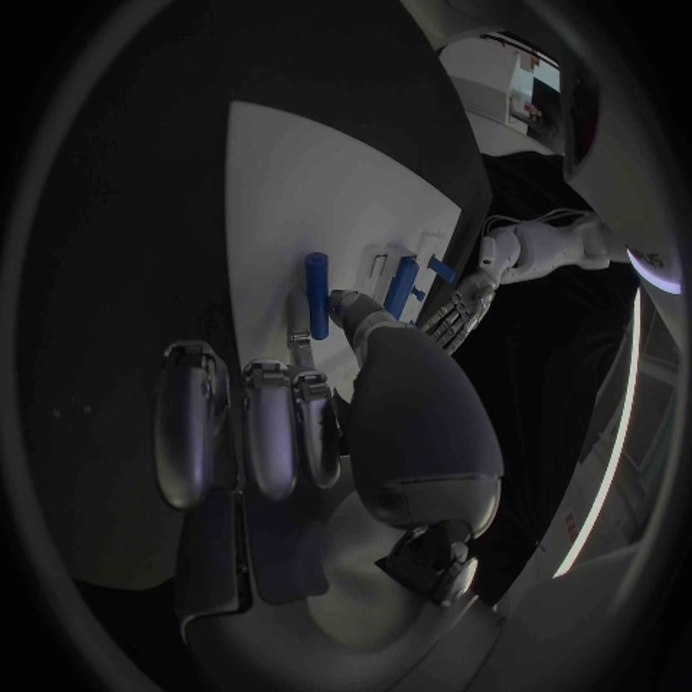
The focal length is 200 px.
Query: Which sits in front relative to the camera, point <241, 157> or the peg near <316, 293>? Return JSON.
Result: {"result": "point <241, 157>"}
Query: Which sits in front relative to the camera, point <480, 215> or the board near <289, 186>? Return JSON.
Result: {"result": "board near <289, 186>"}
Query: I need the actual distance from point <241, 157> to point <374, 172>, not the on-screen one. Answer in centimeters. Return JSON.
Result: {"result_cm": 9.6}
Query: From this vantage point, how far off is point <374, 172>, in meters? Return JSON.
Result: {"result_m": 0.122}
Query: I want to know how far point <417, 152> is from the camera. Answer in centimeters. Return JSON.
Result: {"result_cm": 14.1}
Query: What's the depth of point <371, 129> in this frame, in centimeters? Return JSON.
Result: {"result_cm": 10.1}
